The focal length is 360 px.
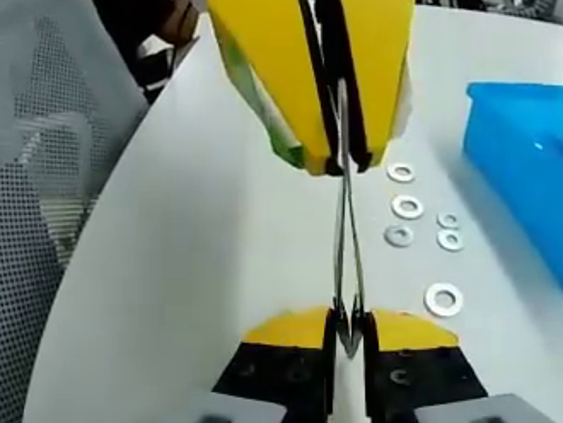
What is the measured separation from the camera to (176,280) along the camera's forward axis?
0.180 metres

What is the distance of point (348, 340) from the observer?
12.2 centimetres

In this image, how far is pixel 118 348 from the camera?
150 mm

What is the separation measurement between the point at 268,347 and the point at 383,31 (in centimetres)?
8.0

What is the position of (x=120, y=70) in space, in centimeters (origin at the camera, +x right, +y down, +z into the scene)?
(-15.9, -12.3, 29.9)

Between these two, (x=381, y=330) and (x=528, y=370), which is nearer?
(x=381, y=330)

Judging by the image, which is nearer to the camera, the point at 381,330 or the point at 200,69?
the point at 381,330

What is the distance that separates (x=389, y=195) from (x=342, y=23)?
164mm

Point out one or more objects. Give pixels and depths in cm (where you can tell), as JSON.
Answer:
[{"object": "washers", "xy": [400, 236], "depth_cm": 19.5}, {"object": "tweezers", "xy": [345, 243]}]

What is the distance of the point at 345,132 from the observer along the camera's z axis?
0.219ft

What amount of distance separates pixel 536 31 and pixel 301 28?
2.745 ft

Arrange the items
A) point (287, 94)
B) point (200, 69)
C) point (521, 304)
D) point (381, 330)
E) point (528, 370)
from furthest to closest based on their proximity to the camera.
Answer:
1. point (200, 69)
2. point (521, 304)
3. point (528, 370)
4. point (381, 330)
5. point (287, 94)

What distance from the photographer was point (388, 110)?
0.064 m

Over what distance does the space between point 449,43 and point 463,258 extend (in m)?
0.435

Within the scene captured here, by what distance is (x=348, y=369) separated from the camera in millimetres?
141

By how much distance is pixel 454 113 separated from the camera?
11.66 inches

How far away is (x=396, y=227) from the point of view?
0.198 metres

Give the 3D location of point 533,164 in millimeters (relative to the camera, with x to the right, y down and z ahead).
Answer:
(142, -22, 167)
